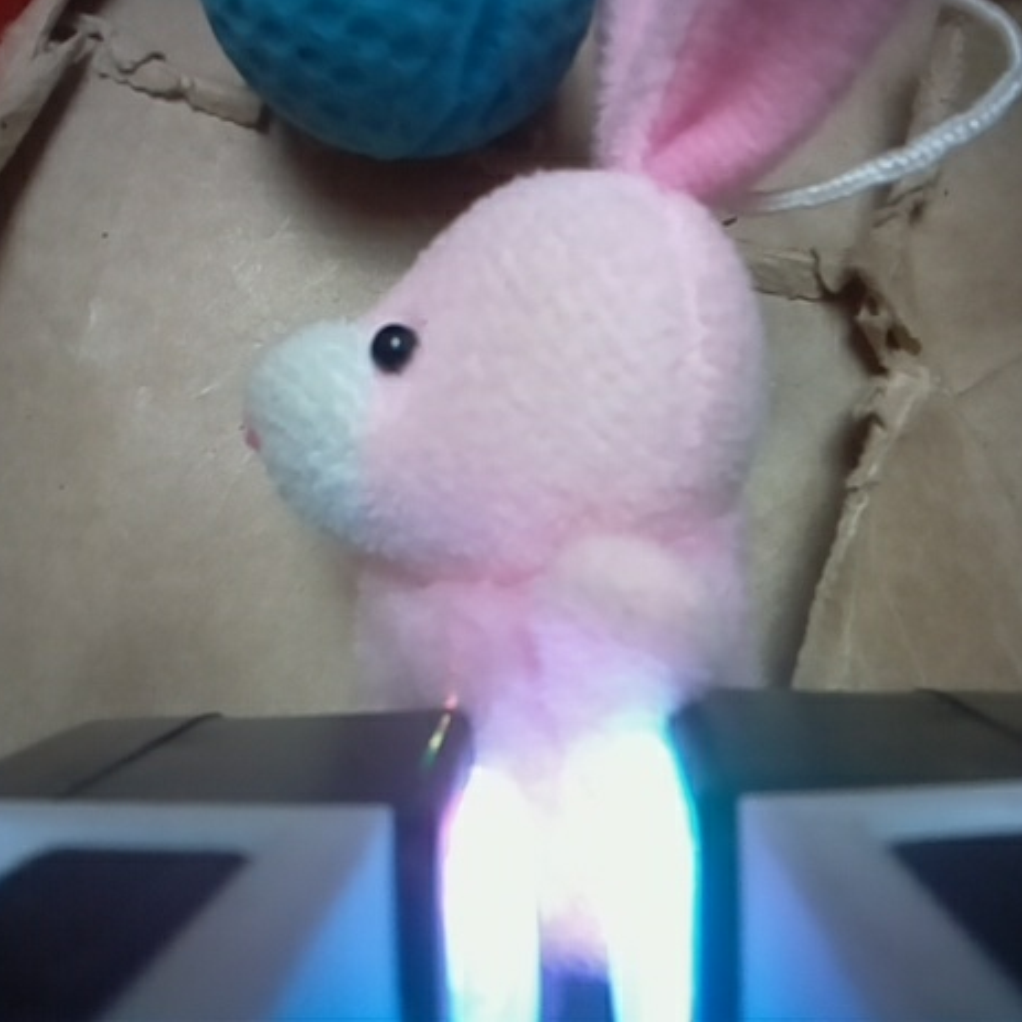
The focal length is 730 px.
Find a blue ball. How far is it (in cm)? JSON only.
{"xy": [389, 60], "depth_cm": 6.2}
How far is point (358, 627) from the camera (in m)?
0.079
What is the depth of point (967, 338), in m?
0.087
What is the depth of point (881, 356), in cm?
8.5
